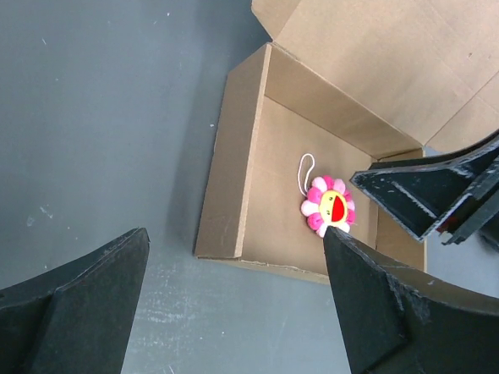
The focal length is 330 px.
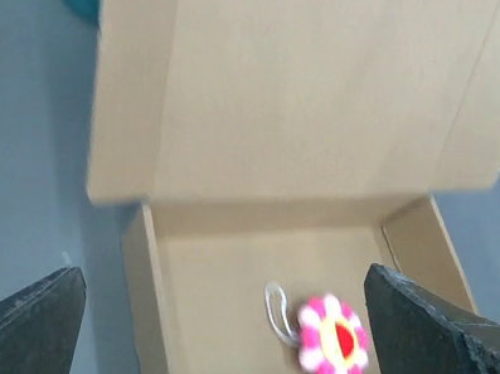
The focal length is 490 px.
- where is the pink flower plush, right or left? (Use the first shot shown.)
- Right.
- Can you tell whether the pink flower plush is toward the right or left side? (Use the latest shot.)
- Right.
